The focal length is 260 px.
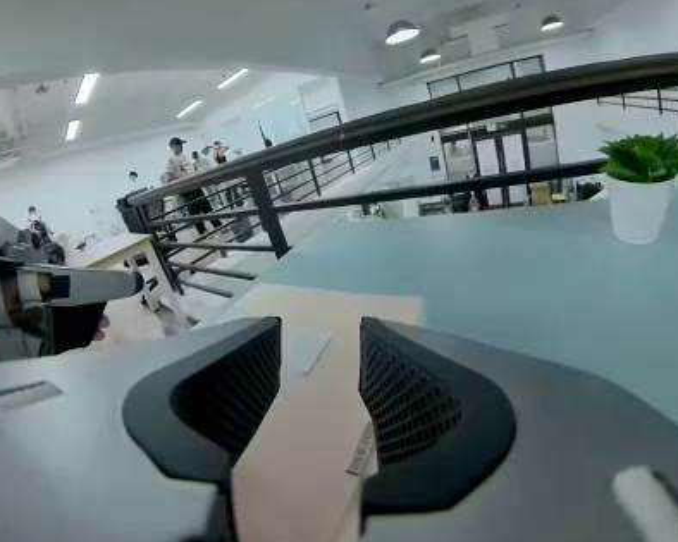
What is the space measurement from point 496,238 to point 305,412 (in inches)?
16.19

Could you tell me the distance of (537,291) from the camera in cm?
30.0

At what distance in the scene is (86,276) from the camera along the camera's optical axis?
0.166 m

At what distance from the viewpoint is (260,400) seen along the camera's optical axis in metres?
0.100

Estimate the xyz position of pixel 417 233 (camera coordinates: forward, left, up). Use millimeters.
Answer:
(540, -166, 75)

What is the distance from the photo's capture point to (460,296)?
344mm

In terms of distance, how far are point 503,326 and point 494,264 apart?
0.417 ft

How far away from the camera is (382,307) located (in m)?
0.284

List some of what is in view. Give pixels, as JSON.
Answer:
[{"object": "folder", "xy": [302, 453]}]

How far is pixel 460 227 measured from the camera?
50.3cm

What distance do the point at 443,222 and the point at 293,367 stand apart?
0.443m

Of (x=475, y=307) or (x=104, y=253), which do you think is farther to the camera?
(x=104, y=253)

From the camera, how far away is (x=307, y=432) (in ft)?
0.607

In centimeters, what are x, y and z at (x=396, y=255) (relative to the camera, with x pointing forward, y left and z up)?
(48.6, -10.7, 2.7)

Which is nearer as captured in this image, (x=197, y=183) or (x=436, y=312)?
(x=436, y=312)

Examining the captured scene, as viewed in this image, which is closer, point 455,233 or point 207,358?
point 207,358

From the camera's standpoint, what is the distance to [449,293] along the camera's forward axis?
0.357 metres

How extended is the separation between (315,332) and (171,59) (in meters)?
3.064
